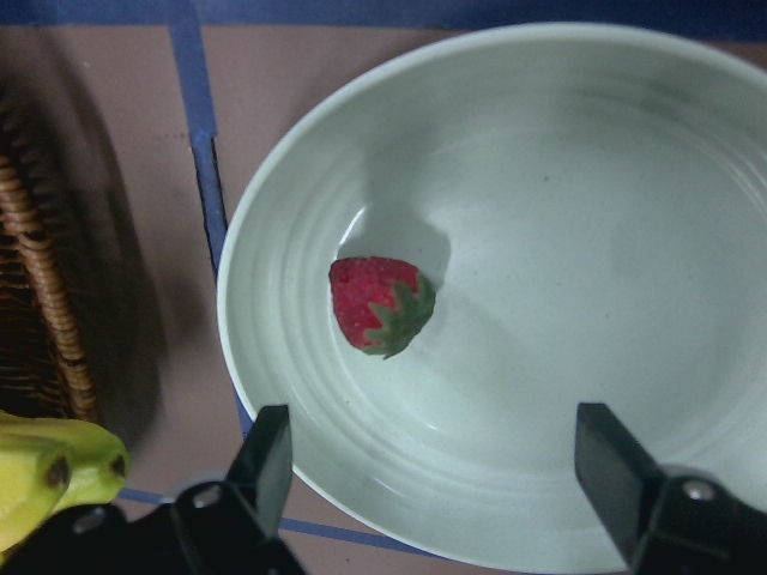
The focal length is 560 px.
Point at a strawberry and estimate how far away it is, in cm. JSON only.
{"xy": [381, 294], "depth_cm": 16.2}
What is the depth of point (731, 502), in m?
0.099
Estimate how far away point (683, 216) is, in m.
0.157
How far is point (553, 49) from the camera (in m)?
0.127
